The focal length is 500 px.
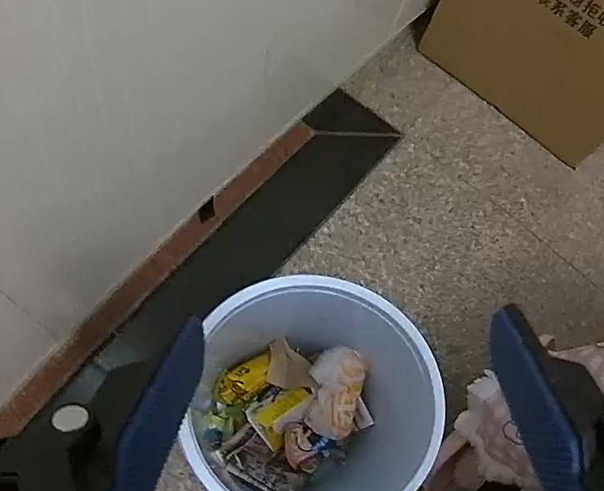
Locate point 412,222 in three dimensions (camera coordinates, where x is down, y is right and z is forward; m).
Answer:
(-0.037, 0.184, 0.820)

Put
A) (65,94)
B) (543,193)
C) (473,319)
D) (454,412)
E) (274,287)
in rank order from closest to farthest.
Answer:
(65,94), (274,287), (454,412), (473,319), (543,193)

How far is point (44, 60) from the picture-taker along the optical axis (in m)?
0.275

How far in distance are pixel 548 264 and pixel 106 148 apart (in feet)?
2.484

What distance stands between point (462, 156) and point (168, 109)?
0.618 meters

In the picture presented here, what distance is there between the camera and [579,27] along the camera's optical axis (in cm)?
70.6

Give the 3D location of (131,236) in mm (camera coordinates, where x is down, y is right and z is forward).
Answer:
(-8, -204, 573)

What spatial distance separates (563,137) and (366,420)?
694 mm

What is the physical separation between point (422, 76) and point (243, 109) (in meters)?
0.518

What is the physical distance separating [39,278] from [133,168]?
148 millimetres

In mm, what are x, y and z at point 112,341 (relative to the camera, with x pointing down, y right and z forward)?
(142, -272, 674)

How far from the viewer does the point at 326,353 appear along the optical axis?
590 mm

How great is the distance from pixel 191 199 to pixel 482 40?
2.074 feet

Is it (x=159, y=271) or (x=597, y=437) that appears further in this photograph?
(x=159, y=271)

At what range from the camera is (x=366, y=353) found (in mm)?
554

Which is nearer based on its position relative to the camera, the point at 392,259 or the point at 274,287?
the point at 274,287

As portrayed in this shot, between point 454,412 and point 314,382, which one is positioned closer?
point 314,382

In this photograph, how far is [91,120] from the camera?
0.363 meters

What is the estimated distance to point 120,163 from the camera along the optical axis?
0.444m

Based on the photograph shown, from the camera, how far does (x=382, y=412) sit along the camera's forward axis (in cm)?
55.6

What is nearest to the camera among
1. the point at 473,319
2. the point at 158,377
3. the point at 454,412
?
the point at 158,377

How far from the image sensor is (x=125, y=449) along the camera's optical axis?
7.2 centimetres

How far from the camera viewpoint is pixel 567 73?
78.8 cm
